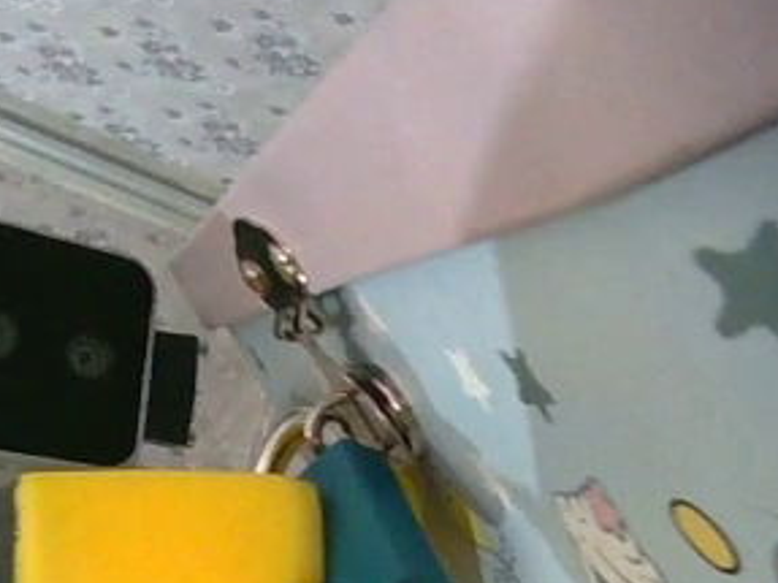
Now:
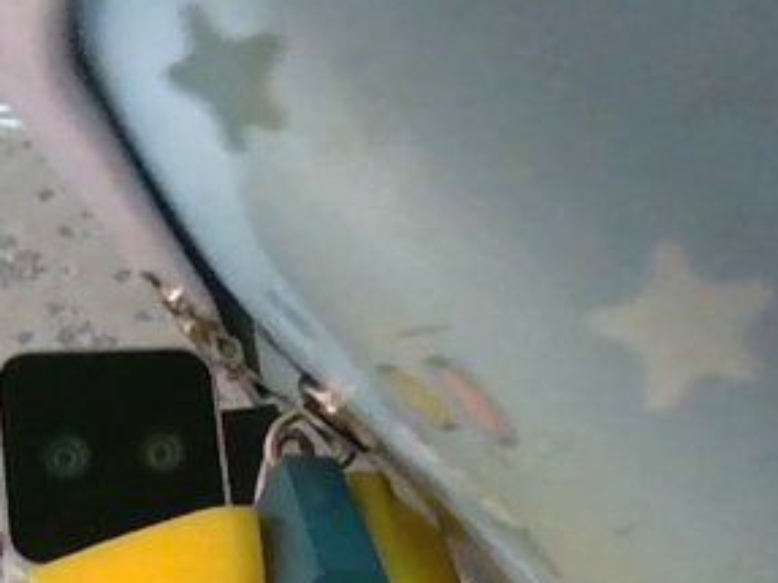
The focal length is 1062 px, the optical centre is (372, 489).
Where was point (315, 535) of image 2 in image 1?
moved
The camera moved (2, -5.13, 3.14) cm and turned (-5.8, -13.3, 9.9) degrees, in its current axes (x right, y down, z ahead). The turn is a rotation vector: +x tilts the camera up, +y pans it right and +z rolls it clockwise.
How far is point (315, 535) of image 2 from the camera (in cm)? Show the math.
In image 1: it moved, so can't triangulate
Depth by eye ≈ 10.5 cm
